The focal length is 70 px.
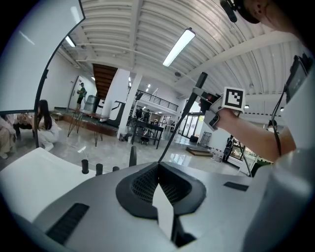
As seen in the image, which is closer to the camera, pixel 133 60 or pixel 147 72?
pixel 133 60

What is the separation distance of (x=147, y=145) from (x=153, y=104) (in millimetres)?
3219

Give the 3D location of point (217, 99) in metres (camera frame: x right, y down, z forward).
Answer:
(0.197, -0.086, 0.203)

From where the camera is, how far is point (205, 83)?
89.11 inches

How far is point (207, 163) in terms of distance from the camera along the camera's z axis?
2.595 m

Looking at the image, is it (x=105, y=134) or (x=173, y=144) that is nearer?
(x=105, y=134)

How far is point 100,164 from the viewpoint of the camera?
1.170 feet

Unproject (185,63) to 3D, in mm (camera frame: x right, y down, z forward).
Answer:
(797, -1845, 1751)

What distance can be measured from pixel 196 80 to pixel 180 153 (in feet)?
9.946

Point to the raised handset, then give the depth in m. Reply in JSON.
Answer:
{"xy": [199, 81], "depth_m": 0.257}

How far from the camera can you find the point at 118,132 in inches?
98.00

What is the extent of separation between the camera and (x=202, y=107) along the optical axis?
11.21 inches

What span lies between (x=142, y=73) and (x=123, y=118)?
75.52 inches

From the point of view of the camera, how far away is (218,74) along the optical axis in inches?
62.81

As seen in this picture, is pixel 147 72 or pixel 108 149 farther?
pixel 147 72

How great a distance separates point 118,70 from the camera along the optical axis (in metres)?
2.411

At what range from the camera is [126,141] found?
8.343ft

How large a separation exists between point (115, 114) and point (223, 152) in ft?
19.112
